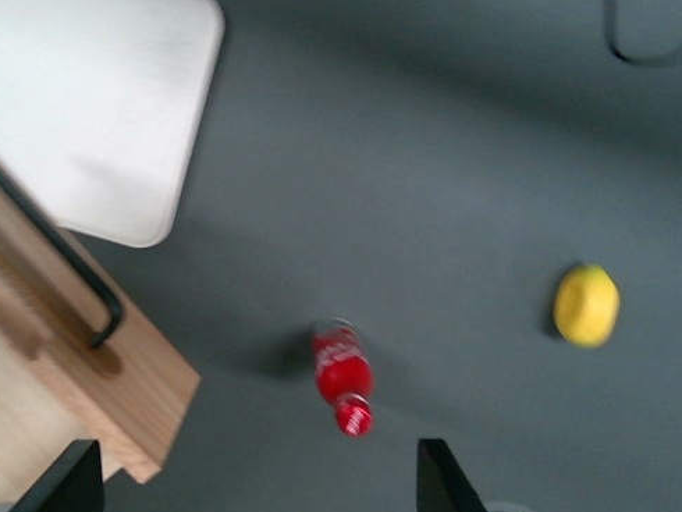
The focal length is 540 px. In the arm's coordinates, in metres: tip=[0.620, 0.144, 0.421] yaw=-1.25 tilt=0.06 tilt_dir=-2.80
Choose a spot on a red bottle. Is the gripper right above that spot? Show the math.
Red bottle: pixel (344, 380)
Spot straight below the gripper: (279, 240)
Offset right in the picture ~ 0.056 m
Offset up in the picture ~ -0.109 m
Picture right, in the arm's axes = (cos(yaw), sin(yaw)) = (cos(-1.25), sin(-1.25)) = (0.315, -0.949)
Picture up, in the arm's axes = (-sin(yaw), cos(yaw)) = (0.949, 0.315)
Move = offset right * picture right + offset up * picture up = 0.056 * (0.315, -0.949) + (-0.109) * (0.949, 0.315) = (-0.086, -0.087) m
Goal = tip + move = (0.620, 0.144) + (-0.086, -0.087) = (0.534, 0.057) m
Length of the move = sqrt((-0.086)**2 + (-0.087)**2) = 0.122 m
Lined up (within 0.02 m)? 0.122 >= 0.02, so no
